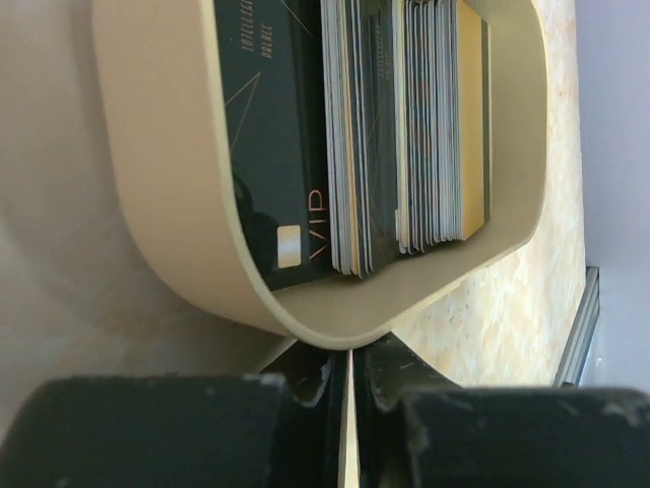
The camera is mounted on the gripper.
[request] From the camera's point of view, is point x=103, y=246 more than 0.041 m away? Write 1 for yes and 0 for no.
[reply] 1
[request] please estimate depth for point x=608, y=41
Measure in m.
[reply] 0.467 m
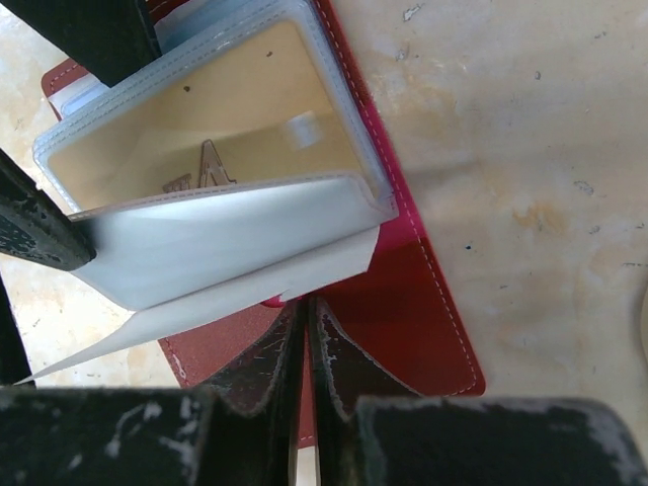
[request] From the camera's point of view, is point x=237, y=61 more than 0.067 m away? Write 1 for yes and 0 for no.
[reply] 1
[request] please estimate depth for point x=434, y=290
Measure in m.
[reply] 0.142 m
